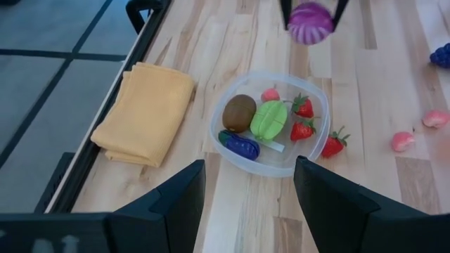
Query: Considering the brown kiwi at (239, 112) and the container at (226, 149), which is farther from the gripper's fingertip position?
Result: The brown kiwi
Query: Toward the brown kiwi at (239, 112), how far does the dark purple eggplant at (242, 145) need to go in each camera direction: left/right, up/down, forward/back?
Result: Left: 0.4 centimeters, up: 5.0 centimeters, forward: 1.2 centimeters
